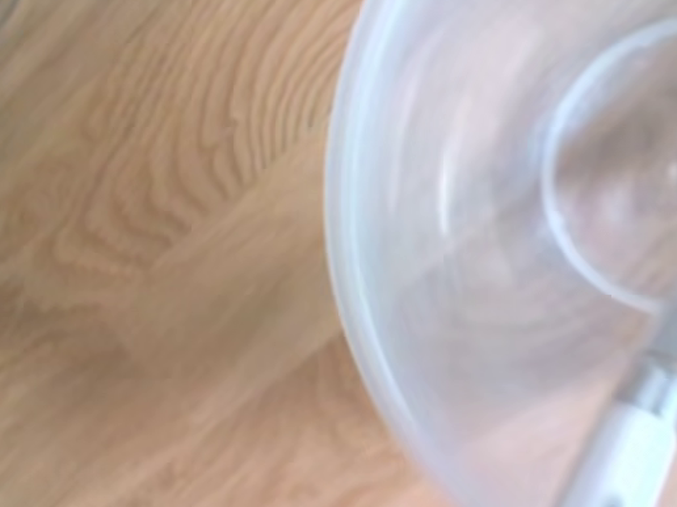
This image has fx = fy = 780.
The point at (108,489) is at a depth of 0.263 meters.
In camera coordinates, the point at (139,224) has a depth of 0.246 meters.
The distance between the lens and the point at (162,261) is 0.247 meters.
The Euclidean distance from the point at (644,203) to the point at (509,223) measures 0.038 meters.
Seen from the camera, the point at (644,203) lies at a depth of 0.224 meters.
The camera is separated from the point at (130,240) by 0.248 meters.
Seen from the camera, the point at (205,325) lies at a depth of 0.249 meters.
